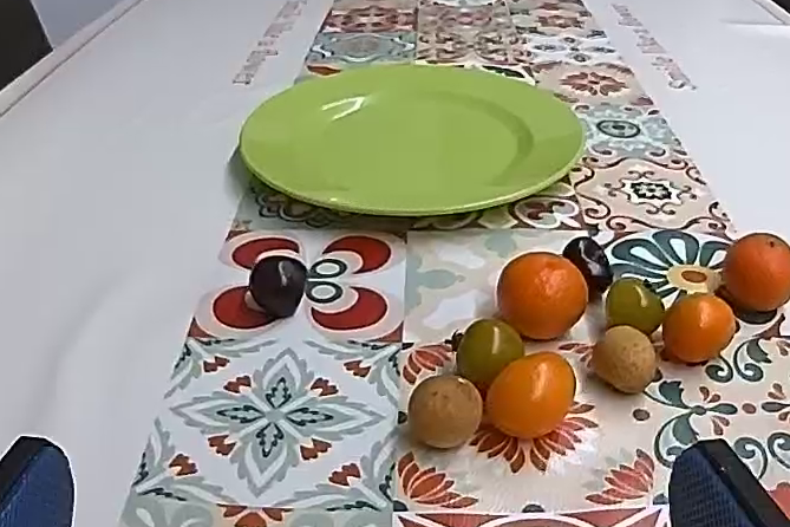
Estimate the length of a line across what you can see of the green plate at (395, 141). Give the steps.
Real span: about 21.6 cm
Opposite edges: (240, 139), (582, 139)
Span in pixels = 582 - 240 = 342 px
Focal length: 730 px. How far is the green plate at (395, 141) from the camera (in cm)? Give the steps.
Depth = focal length * real span / span in pixels = 730 * 21.6 / 342 = 46.1 cm
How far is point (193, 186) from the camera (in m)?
0.449
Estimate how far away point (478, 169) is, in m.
0.438
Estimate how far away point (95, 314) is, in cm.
34.3
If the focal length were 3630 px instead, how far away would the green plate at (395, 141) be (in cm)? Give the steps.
Depth = focal length * real span / span in pixels = 3630 * 21.6 / 342 = 229.3 cm
